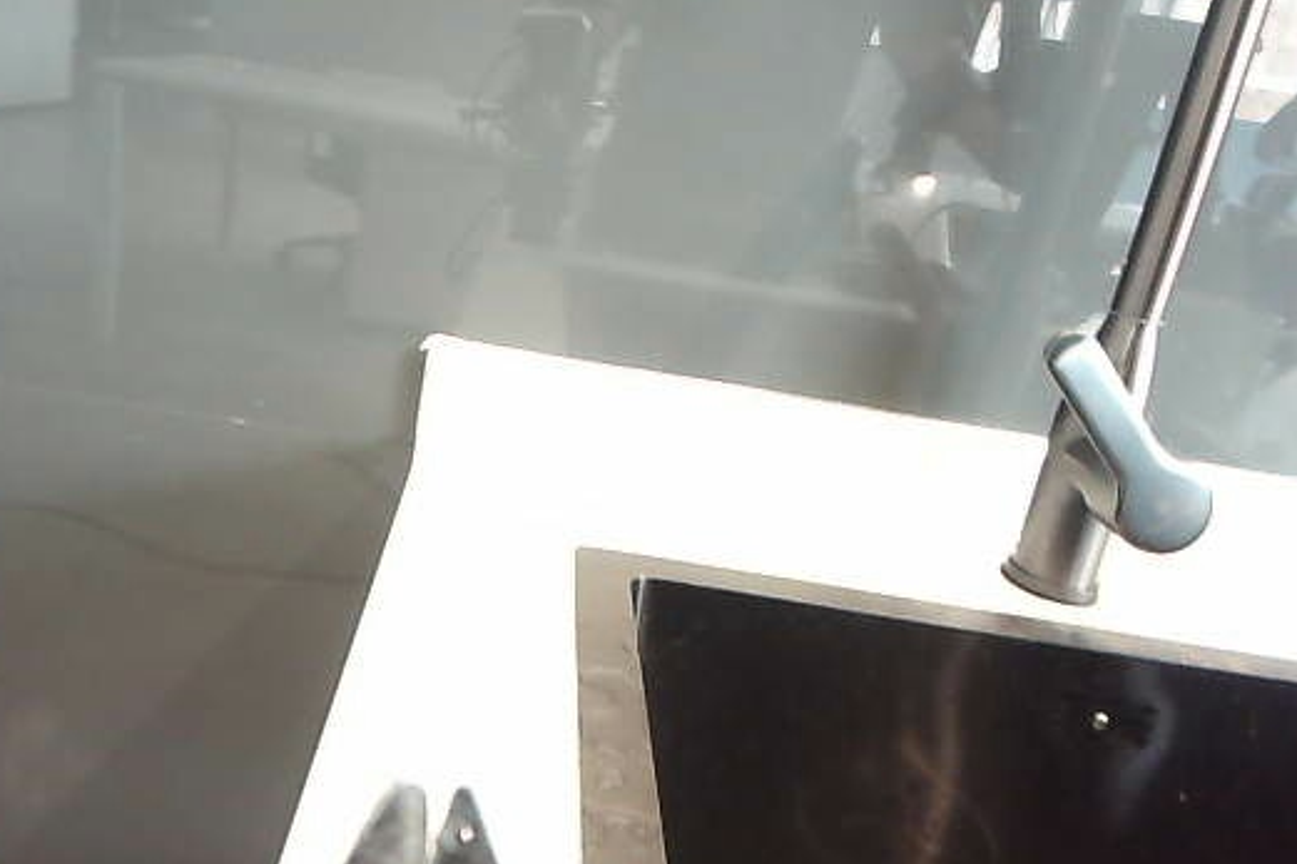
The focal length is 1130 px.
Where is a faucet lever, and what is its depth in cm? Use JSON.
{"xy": [1133, 484], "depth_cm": 48.9}
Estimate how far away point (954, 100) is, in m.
0.593
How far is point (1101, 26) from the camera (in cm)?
58.1
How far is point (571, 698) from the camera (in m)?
0.396
